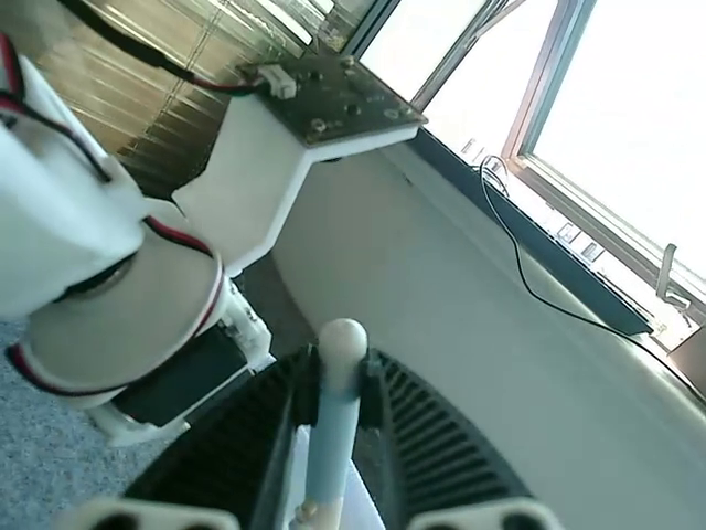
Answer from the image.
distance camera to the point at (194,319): 12 cm
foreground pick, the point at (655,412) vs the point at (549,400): the point at (655,412)
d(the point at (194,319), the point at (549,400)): 41 cm
